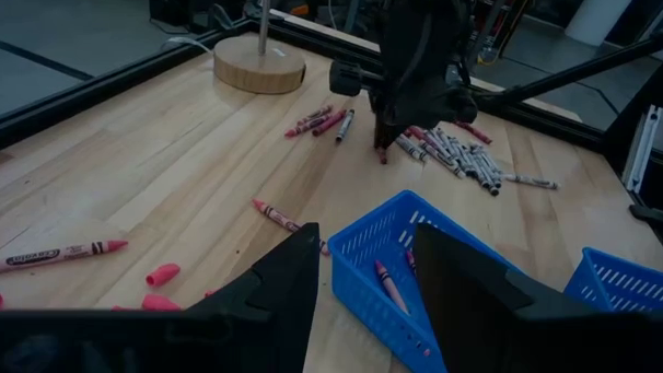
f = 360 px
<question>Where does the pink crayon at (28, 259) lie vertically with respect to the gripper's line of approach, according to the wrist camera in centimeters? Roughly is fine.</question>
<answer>8 down</answer>
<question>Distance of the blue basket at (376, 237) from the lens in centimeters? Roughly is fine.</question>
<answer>32</answer>
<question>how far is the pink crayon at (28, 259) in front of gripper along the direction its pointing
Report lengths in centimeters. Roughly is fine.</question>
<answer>12</answer>
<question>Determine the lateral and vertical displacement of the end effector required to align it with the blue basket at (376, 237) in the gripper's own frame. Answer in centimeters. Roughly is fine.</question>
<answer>2 right and 10 down</answer>
